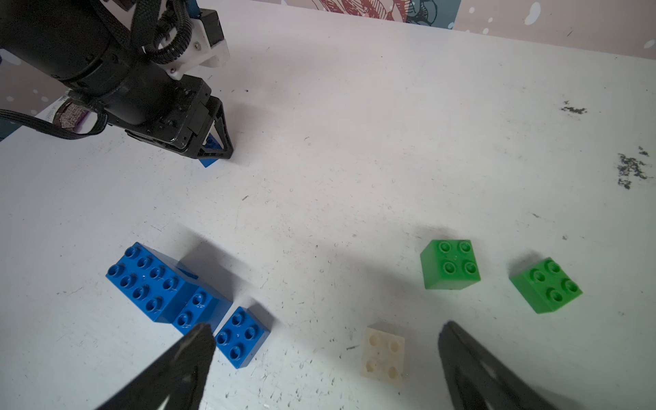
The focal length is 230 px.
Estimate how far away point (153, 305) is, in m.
0.17
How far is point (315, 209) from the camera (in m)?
0.26
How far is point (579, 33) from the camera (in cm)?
36.8
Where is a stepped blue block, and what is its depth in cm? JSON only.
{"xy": [149, 280], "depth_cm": 18.1}
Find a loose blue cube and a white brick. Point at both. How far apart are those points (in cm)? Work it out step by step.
Loose blue cube: pixel (242, 335), depth ≈ 19.2 cm
White brick: pixel (383, 353), depth ≈ 17.7 cm
Gap in the image plane ≈ 11.4 cm
Depth gap = 19.2 - 17.7 = 1.5 cm
Total distance = √(gap in the image plane² + depth gap²) = √(11.4² + 1.5²) = 11.5 cm
